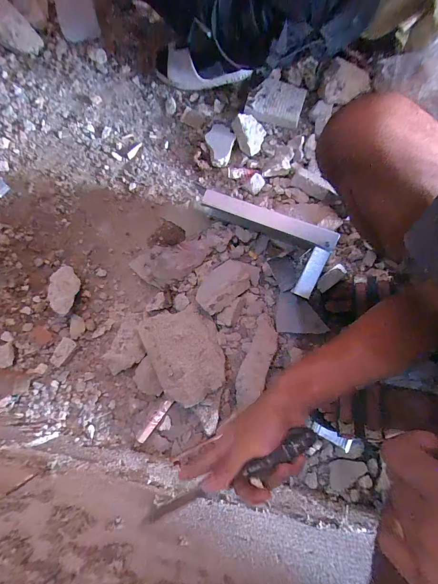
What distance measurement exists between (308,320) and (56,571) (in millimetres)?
534

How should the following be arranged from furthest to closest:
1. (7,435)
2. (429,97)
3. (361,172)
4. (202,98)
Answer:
(202,98), (429,97), (7,435), (361,172)

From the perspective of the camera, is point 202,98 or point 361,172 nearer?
point 361,172

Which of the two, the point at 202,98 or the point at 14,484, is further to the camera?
the point at 202,98

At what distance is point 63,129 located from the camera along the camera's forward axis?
79.4 centimetres

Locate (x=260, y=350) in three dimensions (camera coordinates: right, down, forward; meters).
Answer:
(0.082, 0.114, 0.589)

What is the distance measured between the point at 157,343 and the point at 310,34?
2.089 feet

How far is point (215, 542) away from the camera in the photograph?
373 mm

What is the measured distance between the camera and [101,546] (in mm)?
325

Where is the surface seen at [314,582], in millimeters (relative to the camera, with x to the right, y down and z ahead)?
(107, 326, 336)

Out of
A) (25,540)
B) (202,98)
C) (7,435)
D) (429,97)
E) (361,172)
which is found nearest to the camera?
(25,540)

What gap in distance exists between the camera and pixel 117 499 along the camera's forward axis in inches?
16.64

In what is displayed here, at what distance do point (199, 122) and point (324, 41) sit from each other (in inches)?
13.02

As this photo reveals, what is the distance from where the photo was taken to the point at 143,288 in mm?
700

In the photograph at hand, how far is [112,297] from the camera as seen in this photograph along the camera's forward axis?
2.327ft

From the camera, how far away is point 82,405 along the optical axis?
653 millimetres

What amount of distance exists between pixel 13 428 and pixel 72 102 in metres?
0.816

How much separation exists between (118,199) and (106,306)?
276mm

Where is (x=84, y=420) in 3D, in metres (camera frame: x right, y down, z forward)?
(-0.285, 0.273, 0.638)

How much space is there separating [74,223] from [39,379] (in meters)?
0.379

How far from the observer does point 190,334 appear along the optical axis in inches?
24.59

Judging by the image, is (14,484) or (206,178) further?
(206,178)

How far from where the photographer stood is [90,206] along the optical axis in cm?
76.4
